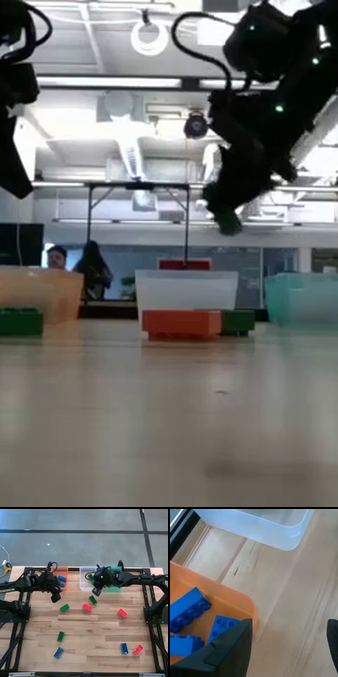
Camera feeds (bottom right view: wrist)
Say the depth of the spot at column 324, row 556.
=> Somewhere near 27.1 centimetres.
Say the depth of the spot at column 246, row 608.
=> Somewhere near 26.1 centimetres.
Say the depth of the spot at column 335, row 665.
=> Somewhere near 9.2 centimetres.
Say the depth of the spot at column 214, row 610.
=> Somewhere near 27.4 centimetres.
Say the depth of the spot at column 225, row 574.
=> Somewhere near 29.1 centimetres.
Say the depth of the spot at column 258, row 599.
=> Somewhere near 26.8 centimetres.
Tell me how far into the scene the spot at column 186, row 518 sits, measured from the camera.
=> 32.3 centimetres from the camera.
